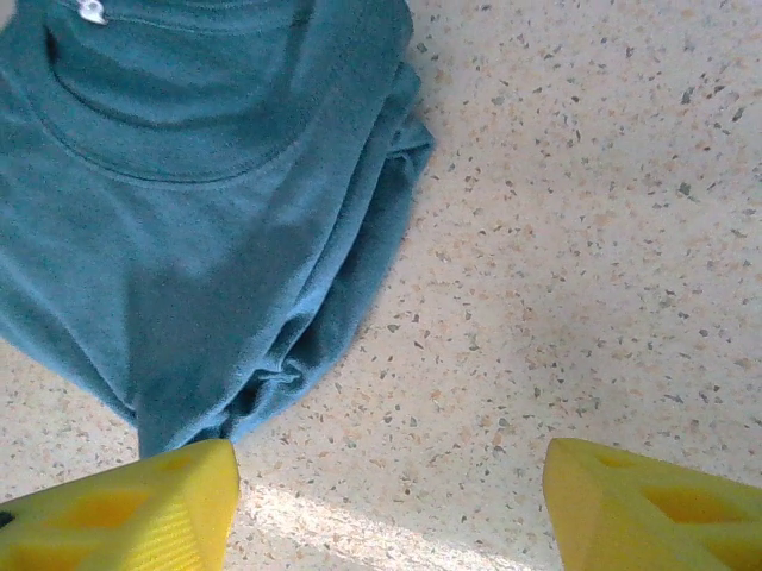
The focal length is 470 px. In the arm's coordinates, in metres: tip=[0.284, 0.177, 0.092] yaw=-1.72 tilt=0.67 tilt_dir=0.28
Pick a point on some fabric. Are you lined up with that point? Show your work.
Fabric: at (212, 159)
Spot straight below the gripper: (459, 415)
Offset right in the picture: about -0.088 m
Offset up in the picture: about 0.098 m
Picture right, in the arm's axes = (cos(yaw), sin(yaw)) = (cos(-1.72), sin(-1.72)) = (-0.149, -0.989)
Picture up, in the arm's axes = (-sin(yaw), cos(yaw)) = (0.989, -0.149)
Move = offset right * picture right + offset up * picture up = -0.088 * (-0.149, -0.989) + 0.098 * (0.989, -0.149) = (0.110, 0.072) m
Goal = tip + move = (0.284, 0.177) + (0.110, 0.072) = (0.394, 0.249) m
Length of the move = sqrt(0.110^2 + 0.072^2) = 0.131 m
Lined up (within 0.02 m)? 0.131 >= 0.02, so no
